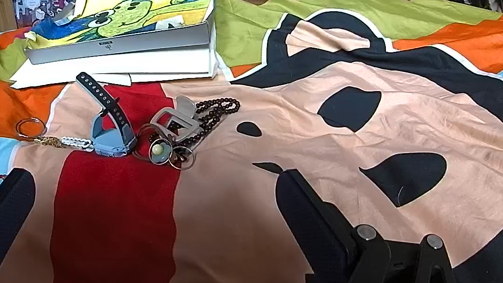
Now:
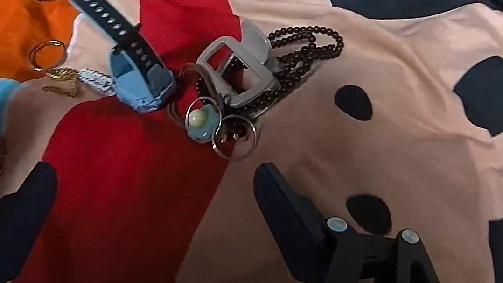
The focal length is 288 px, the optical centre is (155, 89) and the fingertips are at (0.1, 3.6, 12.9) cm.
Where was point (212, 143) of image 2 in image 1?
[169, 161]
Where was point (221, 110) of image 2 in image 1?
[171, 144]
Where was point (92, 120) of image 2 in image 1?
[90, 158]
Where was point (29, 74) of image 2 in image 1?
[21, 137]
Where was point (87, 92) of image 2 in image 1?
[74, 148]
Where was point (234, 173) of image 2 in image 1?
[185, 176]
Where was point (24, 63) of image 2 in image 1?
[12, 131]
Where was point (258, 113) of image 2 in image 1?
[192, 146]
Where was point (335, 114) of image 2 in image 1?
[239, 136]
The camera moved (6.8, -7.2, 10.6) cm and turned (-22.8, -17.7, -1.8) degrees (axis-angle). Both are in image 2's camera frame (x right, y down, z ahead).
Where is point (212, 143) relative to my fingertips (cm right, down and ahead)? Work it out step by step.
In image 1: (169, 161)
Lens distortion: small
Without the rotation = (169, 161) rotated by (22.8, 17.7, 1.8) degrees = (262, 46)
Shift in y = 46 - 143 = -97 px
Pixels from centre = 46 - 89 = -43 px
Depth = (focal length * move down - pixels from centre * move ahead) / shift = (288 * (-7.2) - (-43) * 10.6) / (-97) = (-2073.6 - (-455.8)) / (-97) = -1617.8 / (-97) = 16.7 cm
Right of the camera = (x - centre x) * depth / focal length = (212 - 155) * 16.7 / 288 = 3.3 cm
Down from the camera = (y - centre y) * depth / focal length = (143 - 89) * 16.7 / 288 = 3.1 cm
From the fingertips = (right, down, depth) - fingertips = (3.3, 3.1, 16.7) - (0.1, 3.6, 12.9) = (3.2, -0.5, 3.8) cm
Is that point where the fingertips would close? no
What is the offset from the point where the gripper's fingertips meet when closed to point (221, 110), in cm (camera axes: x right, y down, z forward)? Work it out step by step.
In image 1: (171, 144)
Lens distortion: small
Without the rotation = (171, 144) rotated by (22.8, 17.7, 1.8) degrees = (266, 29)
Shift in y = 29 - 110 = -81 px
Pixels from centre = 29 - 89 = -60 px
Depth = (focal length * move down - pixels from centre * move ahead) / shift = (288 * (-7.2) - (-60) * 10.6) / (-81) = (-2073.6 - (-636)) / (-81) = -1437.6 / (-81) = 17.7 cm
Right of the camera = (x - centre x) * depth / focal length = (221 - 155) * 17.7 / 288 = 4.1 cm
Down from the camera = (y - centre y) * depth / focal length = (110 - 89) * 17.7 / 288 = 1.3 cm
From the fingertips = (right, down, depth) - fingertips = (4.1, 1.3, 17.7) - (0.1, 3.6, 12.9) = (4.0, -2.3, 4.8) cm
Is that point where the fingertips would close? no
